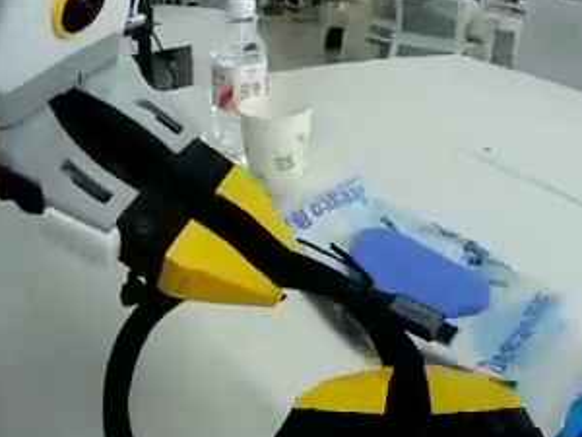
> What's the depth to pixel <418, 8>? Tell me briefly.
Somewhere near 2640 millimetres.
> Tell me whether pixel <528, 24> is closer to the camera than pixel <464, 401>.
nope
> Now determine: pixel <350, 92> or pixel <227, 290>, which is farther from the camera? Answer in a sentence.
I think pixel <350, 92>.
